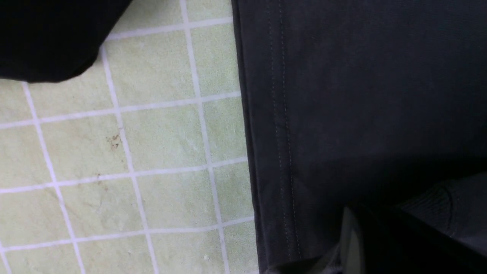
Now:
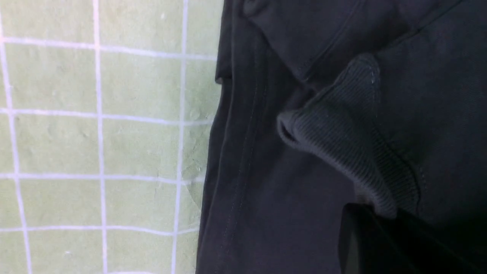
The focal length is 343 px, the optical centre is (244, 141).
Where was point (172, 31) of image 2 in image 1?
[216, 260]
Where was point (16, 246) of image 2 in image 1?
out of view
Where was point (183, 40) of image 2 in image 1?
[227, 265]
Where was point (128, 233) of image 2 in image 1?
out of view
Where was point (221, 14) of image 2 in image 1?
[255, 238]
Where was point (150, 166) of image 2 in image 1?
out of view
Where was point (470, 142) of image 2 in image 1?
out of view
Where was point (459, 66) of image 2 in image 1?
out of view
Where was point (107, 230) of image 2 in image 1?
out of view
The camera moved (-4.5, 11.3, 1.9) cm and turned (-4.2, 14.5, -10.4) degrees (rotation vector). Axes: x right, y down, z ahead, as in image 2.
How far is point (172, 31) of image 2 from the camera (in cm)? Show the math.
Same point in image 1: (216, 260)
Lens distortion: small
With the camera's turn undone = (216, 260) rotated by (4.2, -14.5, 10.4) degrees = (107, 224)
Shift in y = 224 - 31 = 193 px
Pixels from centre = 224 - 141 = 83 px
Depth = (focal length * move down - pixels from centre * move ahead) / shift = (343 * 11.3 - 83 * 1.9) / 193 = (3875.9 - 157.7) / 193 = 3718.2 / 193 = 19.3 cm
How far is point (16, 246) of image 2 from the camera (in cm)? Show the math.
Same point in image 1: out of view, so can't triangulate
Depth ~ 22.6 cm
